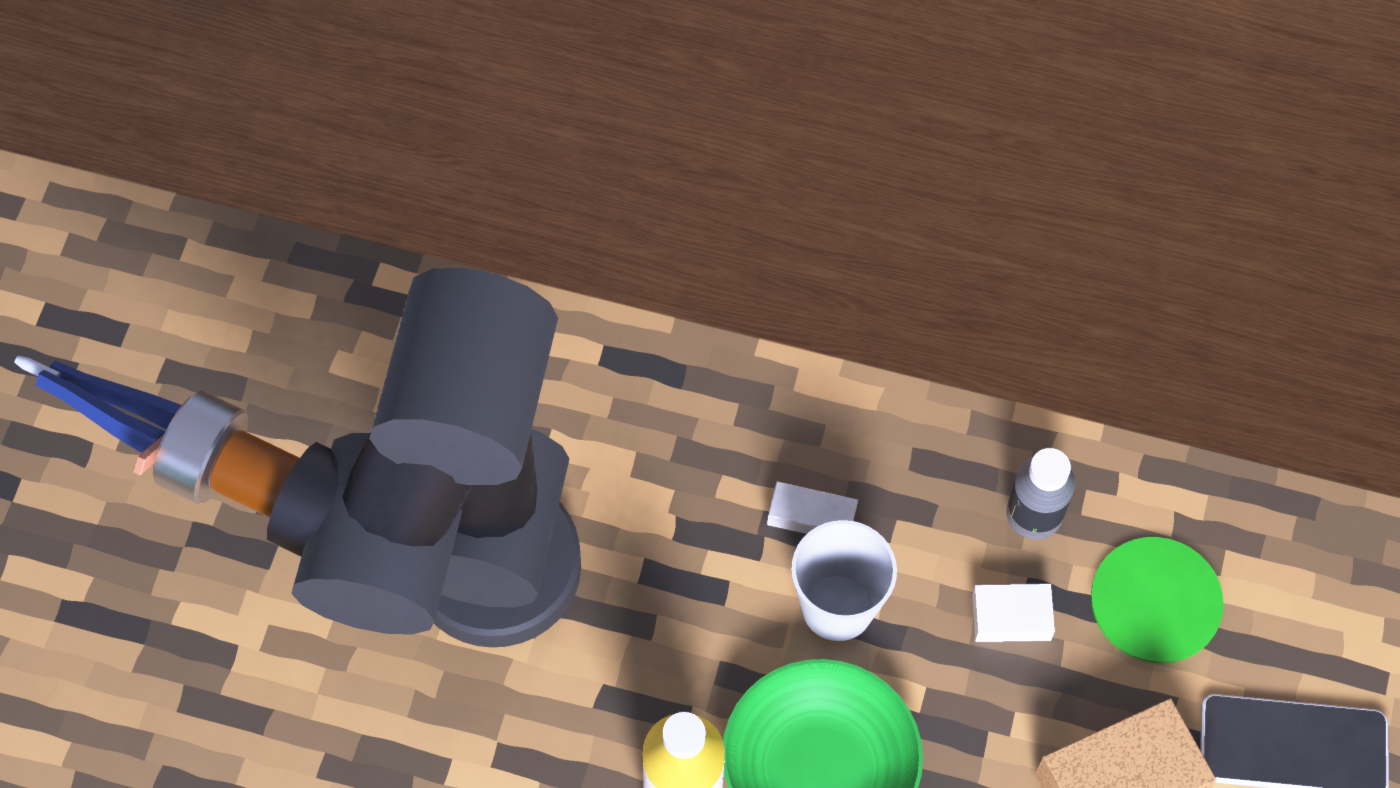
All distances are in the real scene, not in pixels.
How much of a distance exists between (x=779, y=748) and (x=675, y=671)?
0.10 m

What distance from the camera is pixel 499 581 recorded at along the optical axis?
1935mm

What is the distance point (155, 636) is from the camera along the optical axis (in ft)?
6.73

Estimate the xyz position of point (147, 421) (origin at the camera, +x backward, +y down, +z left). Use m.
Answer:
(-2.125, 0.022, 0.445)

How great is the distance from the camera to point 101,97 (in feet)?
9.82

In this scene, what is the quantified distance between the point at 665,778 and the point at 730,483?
0.31 meters

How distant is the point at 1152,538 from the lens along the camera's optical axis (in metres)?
2.09

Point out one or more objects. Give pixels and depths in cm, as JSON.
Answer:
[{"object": "bottle", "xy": [683, 753], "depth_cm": 185.2}, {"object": "cup", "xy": [842, 578], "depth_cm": 207.3}]

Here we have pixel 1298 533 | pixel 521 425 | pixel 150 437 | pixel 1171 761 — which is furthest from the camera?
pixel 1298 533

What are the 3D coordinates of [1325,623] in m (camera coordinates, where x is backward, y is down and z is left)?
(-2.066, 0.180, -0.490)

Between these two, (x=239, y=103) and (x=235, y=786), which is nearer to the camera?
(x=235, y=786)

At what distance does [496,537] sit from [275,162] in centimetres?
115.9

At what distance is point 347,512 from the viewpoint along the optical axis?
1.81m

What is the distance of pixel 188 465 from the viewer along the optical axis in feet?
6.02

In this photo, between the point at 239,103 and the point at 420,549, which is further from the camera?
the point at 239,103

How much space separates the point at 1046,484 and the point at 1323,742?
11.45 inches

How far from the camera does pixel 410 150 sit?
2.97 m

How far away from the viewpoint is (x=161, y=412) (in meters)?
1.89
